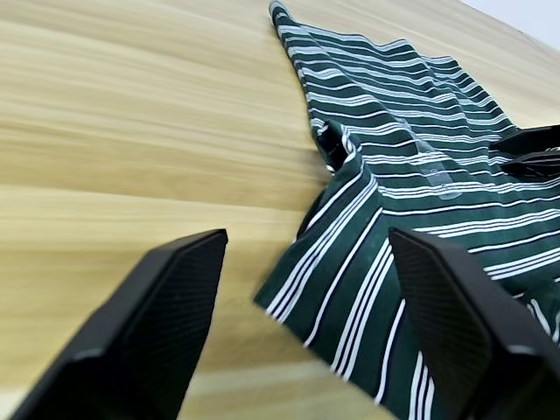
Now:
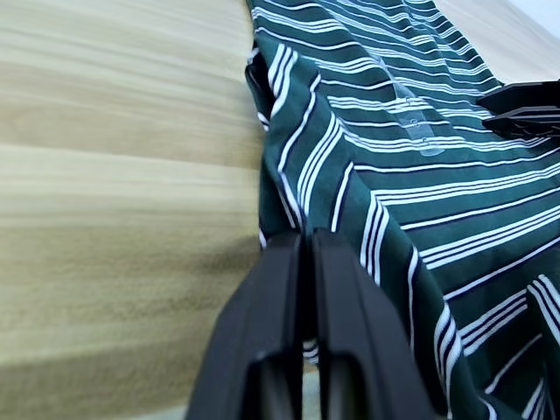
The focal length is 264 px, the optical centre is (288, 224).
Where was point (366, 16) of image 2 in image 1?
[394, 83]
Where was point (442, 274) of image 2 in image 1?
hidden
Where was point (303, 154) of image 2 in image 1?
[349, 203]
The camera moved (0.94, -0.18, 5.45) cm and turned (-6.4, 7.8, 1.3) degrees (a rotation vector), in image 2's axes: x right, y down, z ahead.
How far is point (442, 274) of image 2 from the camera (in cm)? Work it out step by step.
Match in image 1: hidden, so can't triangulate
Estimated depth ≈ 13.7 cm
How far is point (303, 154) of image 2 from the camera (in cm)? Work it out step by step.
Match in image 1: (349, 203)
Lens distortion: small
Corrected for the turn = (349, 203) rotated by (6.4, -7.8, -1.3) degrees = (312, 173)
Parallax in y = 173 - 154 = 19 px
Pixels from centre = 173 - 224 = -51 px
Depth = (focal length × move down - pixels from centre × move ahead) / parallax = (264 × (-0.18) - (-51) × 5.45) / 19 = (-47.52 - (-277.95)) / 19 = 230.43 / 19 = 12.1 cm
